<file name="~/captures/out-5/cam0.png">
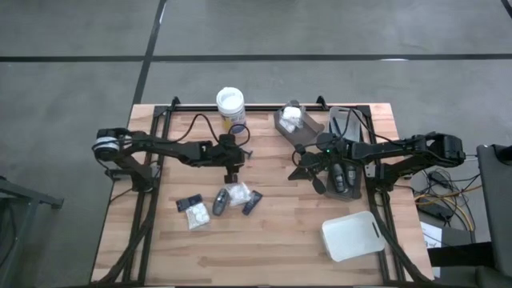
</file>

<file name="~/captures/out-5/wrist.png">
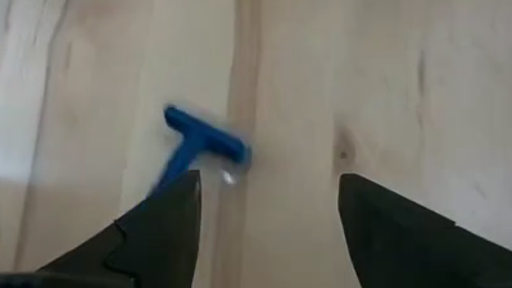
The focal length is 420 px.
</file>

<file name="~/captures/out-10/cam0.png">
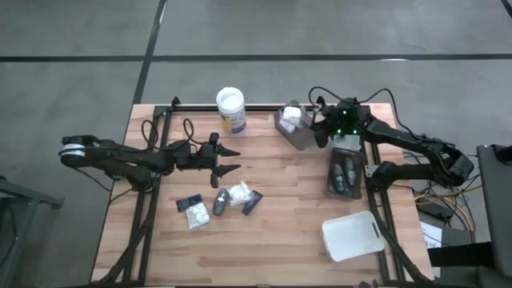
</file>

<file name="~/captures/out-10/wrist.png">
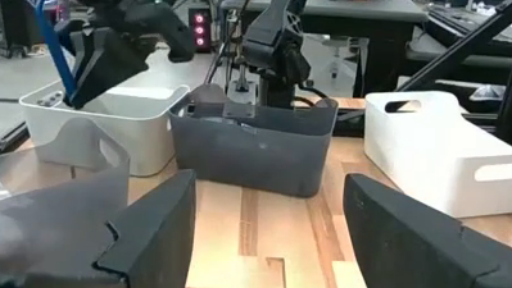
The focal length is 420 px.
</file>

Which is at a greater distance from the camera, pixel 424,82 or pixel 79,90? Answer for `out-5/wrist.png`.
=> pixel 79,90
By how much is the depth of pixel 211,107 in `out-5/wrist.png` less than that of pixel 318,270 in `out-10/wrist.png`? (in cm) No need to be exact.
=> 21 cm
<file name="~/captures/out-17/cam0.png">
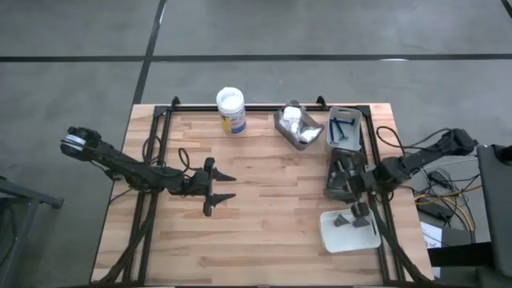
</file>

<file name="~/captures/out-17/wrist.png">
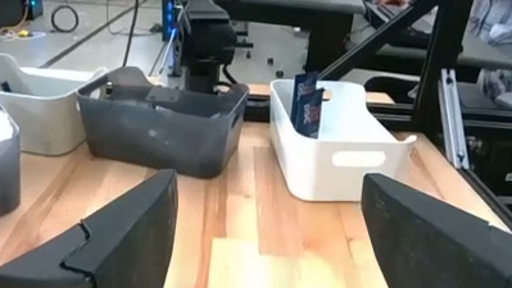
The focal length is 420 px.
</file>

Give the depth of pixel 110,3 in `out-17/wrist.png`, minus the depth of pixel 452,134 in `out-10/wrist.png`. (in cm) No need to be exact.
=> 376 cm
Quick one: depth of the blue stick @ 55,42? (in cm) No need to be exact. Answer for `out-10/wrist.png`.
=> 39 cm
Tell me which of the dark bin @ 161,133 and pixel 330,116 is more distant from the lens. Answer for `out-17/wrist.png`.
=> pixel 330,116
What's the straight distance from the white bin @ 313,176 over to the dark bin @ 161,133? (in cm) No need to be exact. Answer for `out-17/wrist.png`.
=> 18 cm
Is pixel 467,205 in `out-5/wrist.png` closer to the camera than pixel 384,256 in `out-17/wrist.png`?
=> no
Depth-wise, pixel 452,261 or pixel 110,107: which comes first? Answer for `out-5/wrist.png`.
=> pixel 452,261
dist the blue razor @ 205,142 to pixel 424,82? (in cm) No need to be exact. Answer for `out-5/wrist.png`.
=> 8 cm
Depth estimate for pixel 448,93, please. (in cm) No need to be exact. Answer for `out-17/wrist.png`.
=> 62 cm
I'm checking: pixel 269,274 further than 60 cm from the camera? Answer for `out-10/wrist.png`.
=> no
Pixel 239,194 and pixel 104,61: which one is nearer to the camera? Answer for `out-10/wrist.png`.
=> pixel 104,61
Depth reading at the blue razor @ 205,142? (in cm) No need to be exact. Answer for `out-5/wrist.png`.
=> 16 cm
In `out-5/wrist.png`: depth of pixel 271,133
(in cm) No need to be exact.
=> 16 cm
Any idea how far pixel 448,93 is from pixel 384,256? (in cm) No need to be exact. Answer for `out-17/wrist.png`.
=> 58 cm
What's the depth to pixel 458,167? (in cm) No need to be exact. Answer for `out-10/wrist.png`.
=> 43 cm
